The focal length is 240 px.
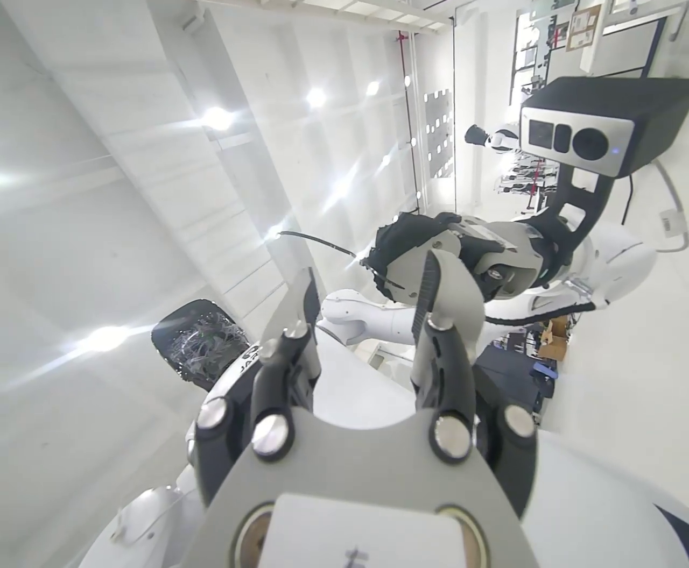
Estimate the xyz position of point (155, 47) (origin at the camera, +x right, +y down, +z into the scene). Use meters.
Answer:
(-2.764, -2.885, 3.154)

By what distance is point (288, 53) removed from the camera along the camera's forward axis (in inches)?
167.95

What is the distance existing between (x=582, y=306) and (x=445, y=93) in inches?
290.05

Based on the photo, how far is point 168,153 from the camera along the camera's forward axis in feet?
11.462

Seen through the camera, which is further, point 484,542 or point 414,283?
point 414,283

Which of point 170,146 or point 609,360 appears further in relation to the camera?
point 170,146

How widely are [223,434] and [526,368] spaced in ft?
17.303

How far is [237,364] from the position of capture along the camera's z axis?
421 mm

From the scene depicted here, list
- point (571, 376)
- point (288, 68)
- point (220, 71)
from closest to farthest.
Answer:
1. point (571, 376)
2. point (220, 71)
3. point (288, 68)

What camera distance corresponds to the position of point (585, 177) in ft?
0.548

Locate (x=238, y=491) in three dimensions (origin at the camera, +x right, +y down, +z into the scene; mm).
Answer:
(-26, 47, 50)

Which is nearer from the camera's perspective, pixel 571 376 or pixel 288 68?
pixel 571 376

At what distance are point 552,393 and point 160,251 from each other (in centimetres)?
678.7

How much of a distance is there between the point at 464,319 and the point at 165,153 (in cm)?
476.8

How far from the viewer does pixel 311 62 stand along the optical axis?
457.5 cm

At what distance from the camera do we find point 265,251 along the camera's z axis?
4.919m

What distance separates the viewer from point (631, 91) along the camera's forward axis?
0.357ft

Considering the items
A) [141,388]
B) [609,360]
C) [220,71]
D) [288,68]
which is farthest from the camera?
[288,68]

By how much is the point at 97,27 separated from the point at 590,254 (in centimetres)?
495.8

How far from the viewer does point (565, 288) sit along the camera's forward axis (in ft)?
0.638

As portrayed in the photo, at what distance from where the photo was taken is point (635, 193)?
229.0cm

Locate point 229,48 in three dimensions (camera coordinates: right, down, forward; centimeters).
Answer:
(-208.9, -333.5, 368.1)

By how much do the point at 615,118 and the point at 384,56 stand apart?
7.372m
